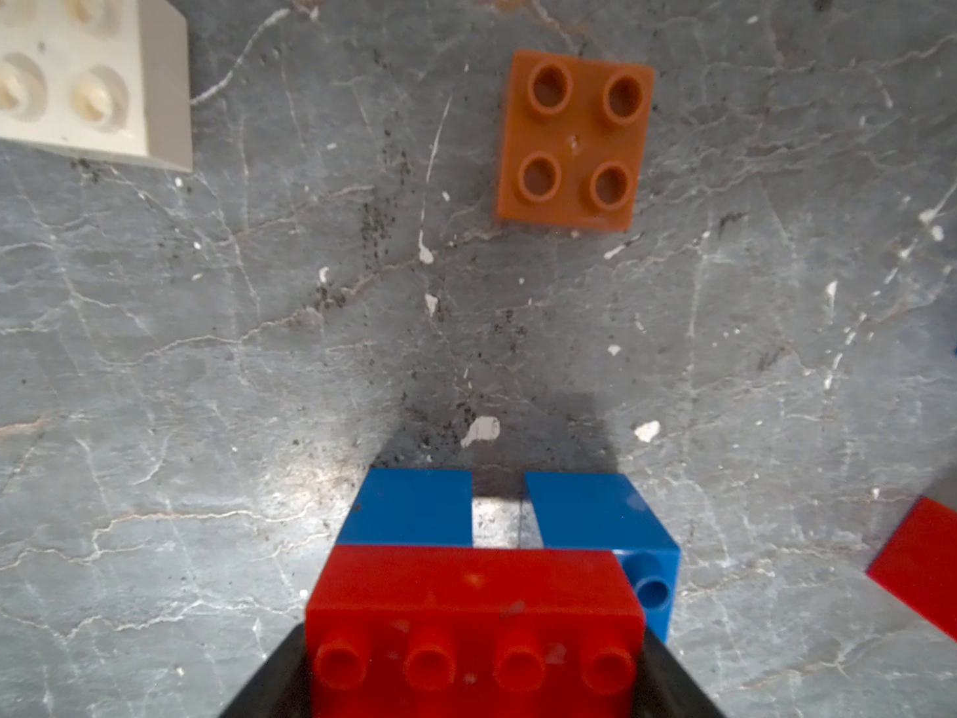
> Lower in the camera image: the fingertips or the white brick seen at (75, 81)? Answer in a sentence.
In the camera image, the fingertips appear lower than the white brick seen at (75, 81).
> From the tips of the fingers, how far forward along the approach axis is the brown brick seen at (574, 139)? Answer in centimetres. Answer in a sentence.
To be level with the brown brick seen at (574, 139), the gripper must still advance 5.1 centimetres.
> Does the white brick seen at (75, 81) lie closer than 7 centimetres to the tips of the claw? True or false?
false
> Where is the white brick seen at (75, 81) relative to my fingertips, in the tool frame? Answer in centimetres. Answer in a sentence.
In gripper coordinates, the offset from the fingertips to the white brick seen at (75, 81) is 8.3 centimetres left, 10.1 centimetres up and 4.4 centimetres forward.
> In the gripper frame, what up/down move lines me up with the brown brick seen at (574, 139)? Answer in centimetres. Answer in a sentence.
The up/down move of the end effector in its own frame that lines it up with the brown brick seen at (574, 139) is 9.1 centimetres up.
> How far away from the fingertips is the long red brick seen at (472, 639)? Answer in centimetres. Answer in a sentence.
The separation between the fingertips and the long red brick seen at (472, 639) measures 1.5 centimetres.
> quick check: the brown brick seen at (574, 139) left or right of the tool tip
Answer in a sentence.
In the photo, the brown brick seen at (574, 139) is found to the right of the gripper.
